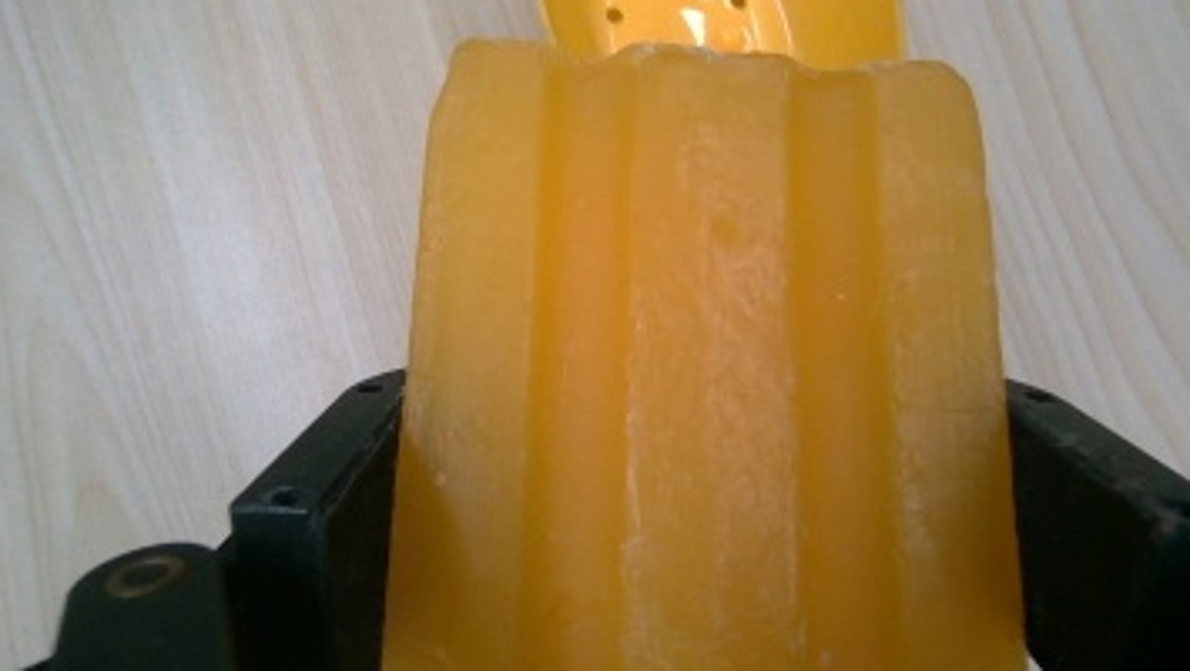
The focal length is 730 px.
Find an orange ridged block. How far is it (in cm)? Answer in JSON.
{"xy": [705, 578], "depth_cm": 7.2}
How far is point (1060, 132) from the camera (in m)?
0.211
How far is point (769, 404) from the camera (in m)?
0.075
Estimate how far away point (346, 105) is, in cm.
20.0
